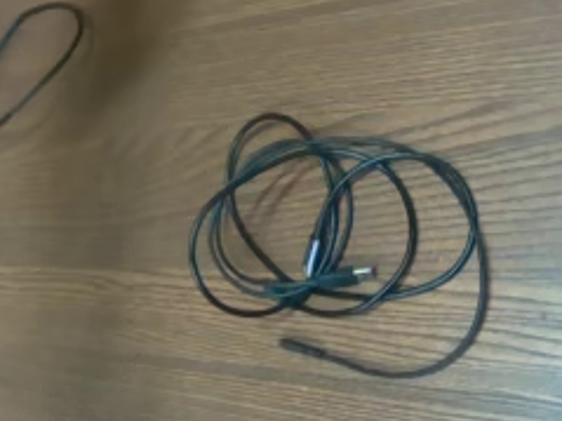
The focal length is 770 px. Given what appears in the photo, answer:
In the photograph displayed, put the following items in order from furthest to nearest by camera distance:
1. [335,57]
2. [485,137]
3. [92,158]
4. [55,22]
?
[55,22] → [92,158] → [335,57] → [485,137]

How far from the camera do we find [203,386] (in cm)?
60.4

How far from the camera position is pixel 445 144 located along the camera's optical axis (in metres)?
0.53

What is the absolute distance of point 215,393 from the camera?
0.60 meters

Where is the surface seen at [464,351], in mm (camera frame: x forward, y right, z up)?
(491, 121, -93)

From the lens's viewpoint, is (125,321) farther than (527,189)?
Yes

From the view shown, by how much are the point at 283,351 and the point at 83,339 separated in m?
0.22

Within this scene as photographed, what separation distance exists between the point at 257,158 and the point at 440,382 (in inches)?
9.09

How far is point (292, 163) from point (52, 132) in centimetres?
28.7

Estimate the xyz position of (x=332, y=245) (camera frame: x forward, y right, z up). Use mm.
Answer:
(560, 38, -26)

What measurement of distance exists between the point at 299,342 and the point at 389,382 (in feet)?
0.26

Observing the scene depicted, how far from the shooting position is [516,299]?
0.48 m

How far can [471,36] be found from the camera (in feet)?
1.74

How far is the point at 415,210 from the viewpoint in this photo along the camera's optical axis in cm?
53.0

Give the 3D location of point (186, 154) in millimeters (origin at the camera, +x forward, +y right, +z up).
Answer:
(659, -79, 47)

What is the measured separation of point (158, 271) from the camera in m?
0.65

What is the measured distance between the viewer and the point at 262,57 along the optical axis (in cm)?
63.1

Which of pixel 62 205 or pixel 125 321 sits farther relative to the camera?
pixel 62 205

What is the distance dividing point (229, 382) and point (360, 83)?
9.80 inches

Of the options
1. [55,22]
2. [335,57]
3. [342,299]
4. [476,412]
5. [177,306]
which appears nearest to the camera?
[476,412]

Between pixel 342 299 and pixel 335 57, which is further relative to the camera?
pixel 335 57

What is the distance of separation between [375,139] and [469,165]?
0.08 meters

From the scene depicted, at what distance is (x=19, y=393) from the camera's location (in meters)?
0.72
